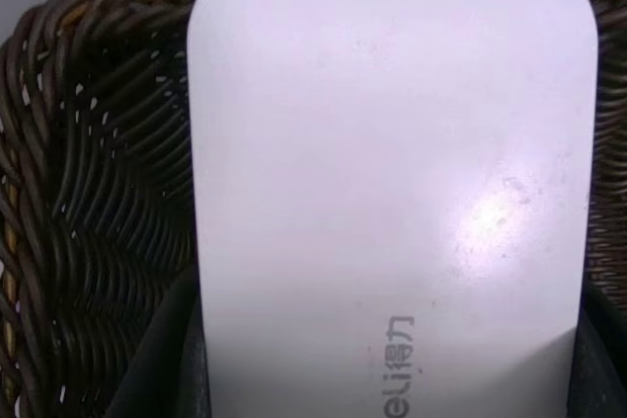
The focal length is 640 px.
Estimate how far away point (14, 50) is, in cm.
14.4
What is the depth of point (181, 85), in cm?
17.8
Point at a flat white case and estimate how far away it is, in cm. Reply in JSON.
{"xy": [384, 273], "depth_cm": 11.0}
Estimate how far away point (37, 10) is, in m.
0.147
